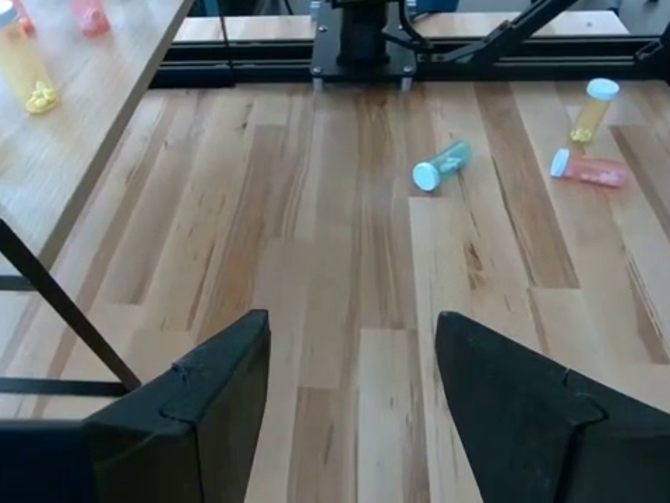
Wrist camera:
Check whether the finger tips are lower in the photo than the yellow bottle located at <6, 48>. yes
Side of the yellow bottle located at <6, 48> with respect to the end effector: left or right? left
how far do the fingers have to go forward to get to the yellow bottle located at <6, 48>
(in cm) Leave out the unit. 18.9
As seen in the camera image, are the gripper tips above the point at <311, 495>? yes
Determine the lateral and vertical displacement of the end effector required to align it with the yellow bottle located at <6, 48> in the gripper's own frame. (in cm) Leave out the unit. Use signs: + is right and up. (-19.3, 7.8)
